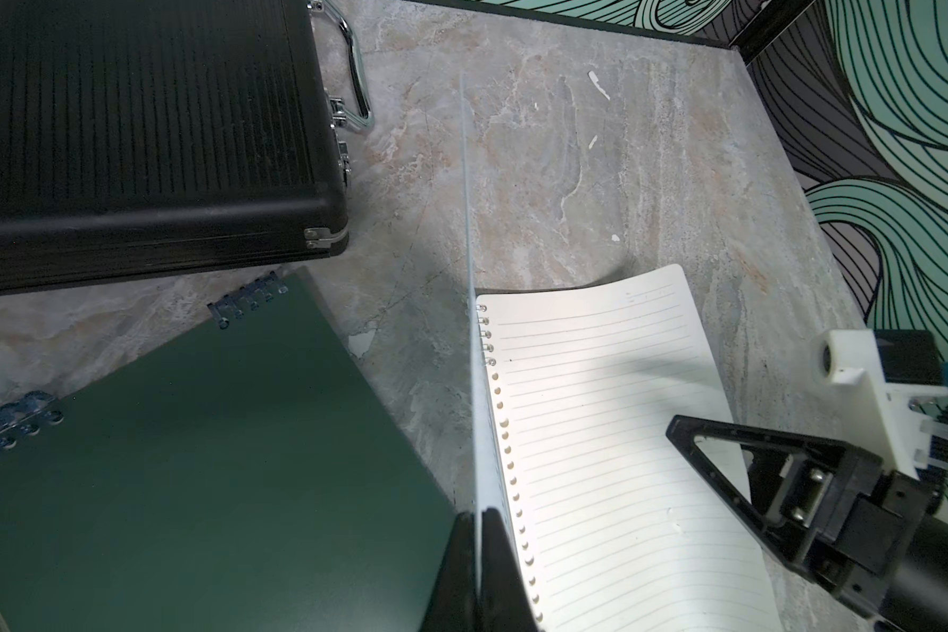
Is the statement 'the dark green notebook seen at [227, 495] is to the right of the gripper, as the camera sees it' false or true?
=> false
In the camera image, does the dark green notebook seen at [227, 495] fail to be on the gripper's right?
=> yes
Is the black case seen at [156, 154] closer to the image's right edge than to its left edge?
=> no
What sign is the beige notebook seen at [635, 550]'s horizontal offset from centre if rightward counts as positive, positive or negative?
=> positive
